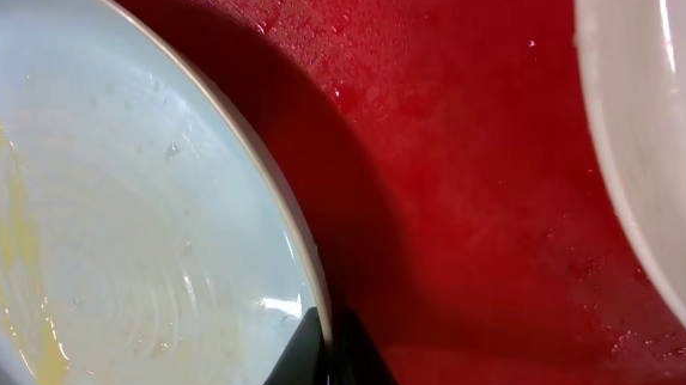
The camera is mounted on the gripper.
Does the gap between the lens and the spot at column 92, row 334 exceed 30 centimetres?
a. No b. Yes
a

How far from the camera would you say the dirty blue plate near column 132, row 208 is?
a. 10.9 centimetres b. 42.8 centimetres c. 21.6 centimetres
a

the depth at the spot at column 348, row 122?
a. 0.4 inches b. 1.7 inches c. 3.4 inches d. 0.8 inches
c

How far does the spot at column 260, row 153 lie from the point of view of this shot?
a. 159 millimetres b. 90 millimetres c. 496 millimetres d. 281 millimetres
b

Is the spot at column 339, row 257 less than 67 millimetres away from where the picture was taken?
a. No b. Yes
a

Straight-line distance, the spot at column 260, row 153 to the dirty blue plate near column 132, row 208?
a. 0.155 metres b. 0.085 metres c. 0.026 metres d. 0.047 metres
d

